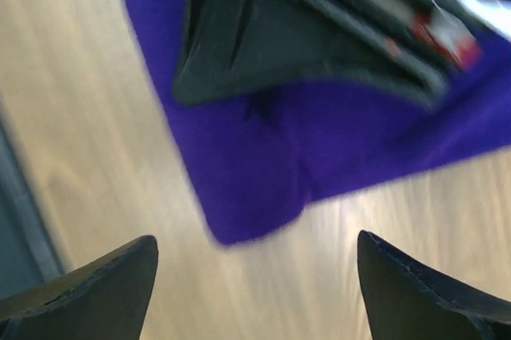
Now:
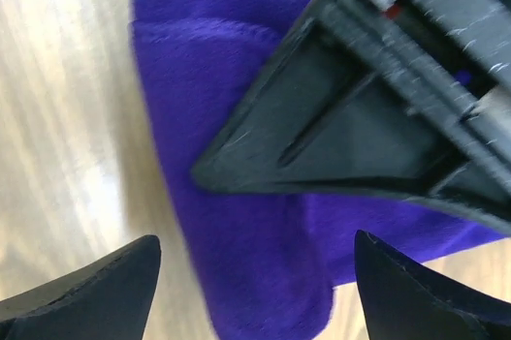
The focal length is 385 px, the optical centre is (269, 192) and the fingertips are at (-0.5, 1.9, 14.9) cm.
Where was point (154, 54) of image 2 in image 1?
out of view
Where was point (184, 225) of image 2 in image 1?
[175, 135]
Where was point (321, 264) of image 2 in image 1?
[292, 159]
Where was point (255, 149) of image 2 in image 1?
[208, 59]
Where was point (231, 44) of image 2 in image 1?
out of view
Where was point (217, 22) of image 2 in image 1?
out of view
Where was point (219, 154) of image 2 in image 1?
[185, 69]
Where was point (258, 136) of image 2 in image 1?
[208, 47]
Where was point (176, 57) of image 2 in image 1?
out of view
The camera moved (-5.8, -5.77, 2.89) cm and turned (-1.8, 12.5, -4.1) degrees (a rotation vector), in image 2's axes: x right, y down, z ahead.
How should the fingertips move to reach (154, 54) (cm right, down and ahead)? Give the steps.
In image 1: out of view, so can't triangulate
Estimated depth ≈ 13.1 cm
Right of the camera = (x − centre x) × depth / focal length = (154 − 269) × 13.1 / 385 = -3.9 cm
Down from the camera = (y − centre y) × depth / focal length = (54 − 192) × 13.1 / 385 = -4.7 cm
Offset = (right, down, depth) − fingertips = (-3.9, -4.7, 13.1) − (-0.5, 1.9, 14.9) = (-3.4, -6.6, -1.8) cm
Between the fingers? no
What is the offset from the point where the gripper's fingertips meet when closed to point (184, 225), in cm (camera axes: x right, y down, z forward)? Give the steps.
In image 1: (175, 135)
Lens distortion: small
Corrected for the turn = (175, 135) rotated by (1.8, -12.5, 4.1) degrees = (84, 107)
Disparity in y = 107 − 225 = -118 px
Pixels from centre = 107 − 192 = -85 px
Depth = (focal length × move down − pixels from centre × move ahead) / disparity = (385 × (-5.77) − (-85) × 2.89) / (-118) = (-2221.45 − (-245.65)) / (-118) = -1975.8 / (-118) = 16.7 cm
Right of the camera = (x − centre x) × depth / focal length = (184 − 269) × 16.7 / 385 = -3.7 cm
Down from the camera = (y − centre y) × depth / focal length = (225 − 192) × 16.7 / 385 = 1.4 cm
Offset = (right, down, depth) − fingertips = (-3.7, 1.4, 16.7) − (-0.5, 1.9, 14.9) = (-3.2, -0.5, 1.8) cm
Between the fingers? no
